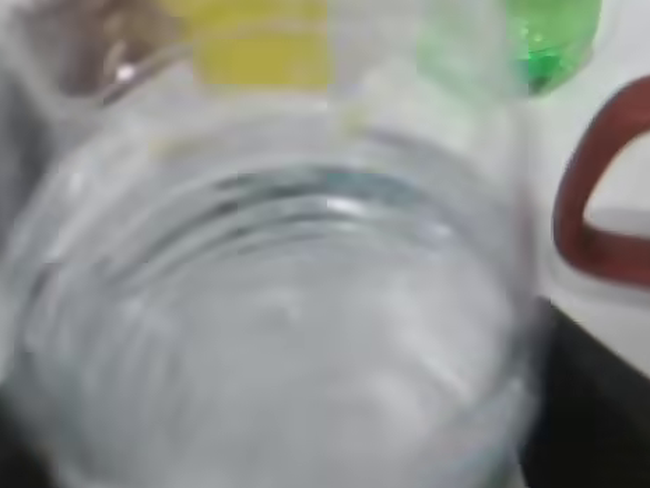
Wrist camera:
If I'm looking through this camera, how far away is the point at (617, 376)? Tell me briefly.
Depth: 0.095 meters.
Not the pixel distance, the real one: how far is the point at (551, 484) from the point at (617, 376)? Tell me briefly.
roughly 0.022 meters
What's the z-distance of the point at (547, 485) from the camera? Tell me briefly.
0.107 meters or so.
